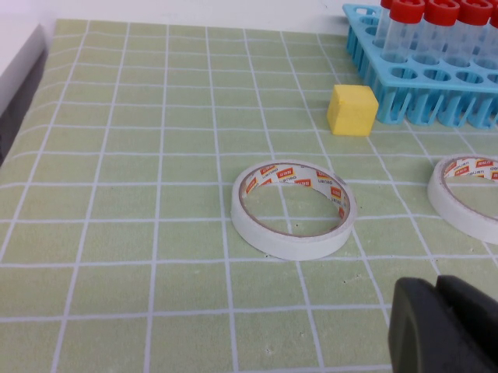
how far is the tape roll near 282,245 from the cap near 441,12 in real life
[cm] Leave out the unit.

29.6

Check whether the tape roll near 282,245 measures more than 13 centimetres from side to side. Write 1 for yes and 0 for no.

0

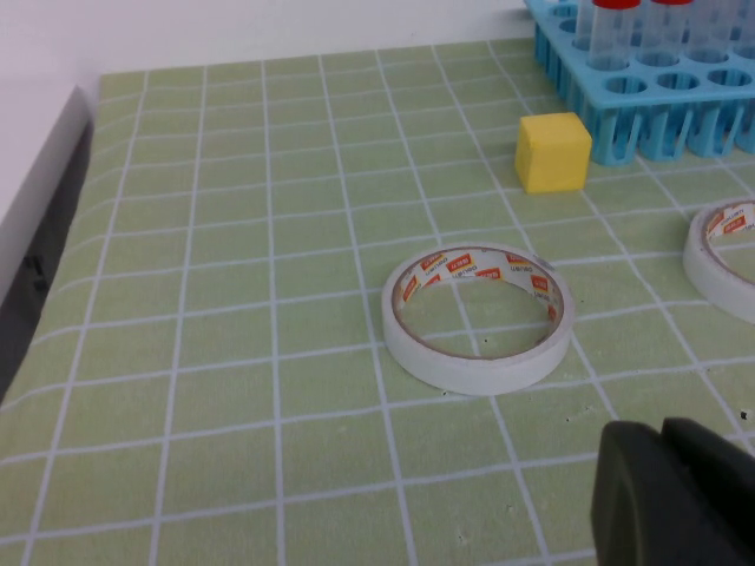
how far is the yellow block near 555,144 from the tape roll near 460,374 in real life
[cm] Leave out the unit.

20.0

